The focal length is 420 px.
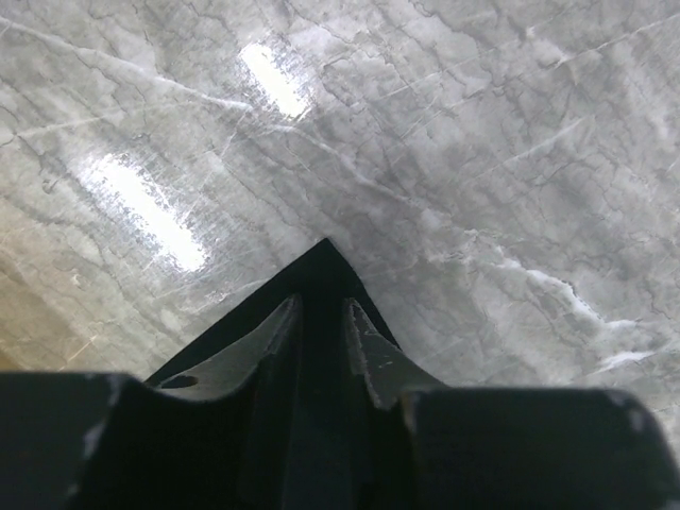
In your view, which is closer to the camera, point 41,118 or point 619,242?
point 41,118

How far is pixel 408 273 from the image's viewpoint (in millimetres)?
153

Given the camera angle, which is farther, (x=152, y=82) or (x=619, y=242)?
(x=619, y=242)

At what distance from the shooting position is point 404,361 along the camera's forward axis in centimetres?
9.0

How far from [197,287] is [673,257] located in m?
0.179

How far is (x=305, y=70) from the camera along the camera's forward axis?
5.25 inches

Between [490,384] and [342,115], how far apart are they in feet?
0.388

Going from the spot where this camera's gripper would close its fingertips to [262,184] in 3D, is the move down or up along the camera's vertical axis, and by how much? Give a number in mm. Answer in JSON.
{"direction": "up", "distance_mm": 43}

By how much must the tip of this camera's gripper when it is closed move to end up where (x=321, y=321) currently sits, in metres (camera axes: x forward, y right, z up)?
(0.009, -0.001, -0.006)

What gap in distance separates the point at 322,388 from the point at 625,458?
14.5 centimetres

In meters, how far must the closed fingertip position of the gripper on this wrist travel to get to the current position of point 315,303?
0.007

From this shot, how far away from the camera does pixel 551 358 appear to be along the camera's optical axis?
165mm

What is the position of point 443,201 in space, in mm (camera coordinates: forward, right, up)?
(146, 37, 20)

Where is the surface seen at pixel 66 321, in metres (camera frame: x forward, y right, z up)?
(0.152, -0.100, -0.023)

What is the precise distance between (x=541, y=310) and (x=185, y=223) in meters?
0.136

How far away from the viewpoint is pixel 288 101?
0.444 feet

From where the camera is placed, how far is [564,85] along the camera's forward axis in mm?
138

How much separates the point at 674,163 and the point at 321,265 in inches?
5.16

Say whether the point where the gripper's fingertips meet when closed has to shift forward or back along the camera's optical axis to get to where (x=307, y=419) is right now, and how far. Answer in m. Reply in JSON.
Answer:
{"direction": "forward", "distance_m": 0.023}

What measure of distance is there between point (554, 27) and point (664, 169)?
0.065m

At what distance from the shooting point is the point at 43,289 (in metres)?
0.148

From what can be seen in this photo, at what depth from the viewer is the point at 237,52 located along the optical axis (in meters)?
0.131

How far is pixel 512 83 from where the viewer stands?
13.7 centimetres

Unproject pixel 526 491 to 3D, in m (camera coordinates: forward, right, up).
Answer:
(0.029, 0.013, -0.017)
